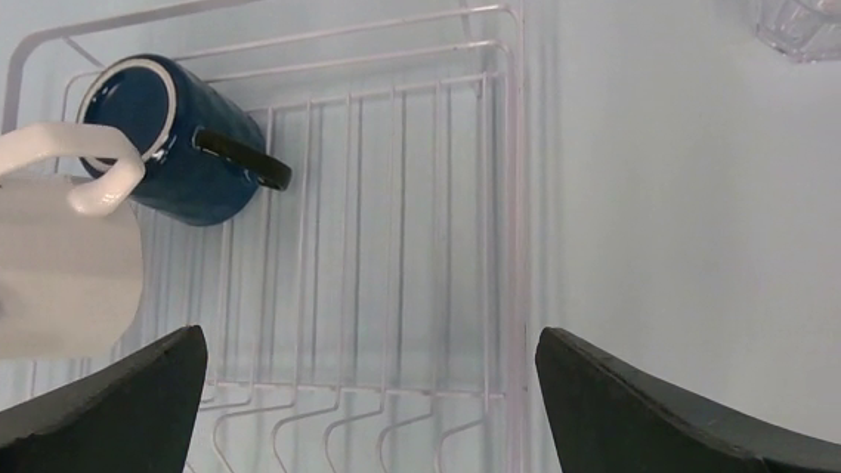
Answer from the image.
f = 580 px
How far is the cream-white mug at [48, 246] from where the picture was taken, in inches? A rough figure will do. 9 inches or so.
How far is the dark blue mug at [201, 147] from where the picture was taken, in inches? A rough figure will do. 13 inches or so.
In order to align with the dark blue mug at [201, 147], should the arm translate left or right? Going by the photo, left.
does the gripper need to shift left to line up with the cream-white mug at [48, 246] Yep
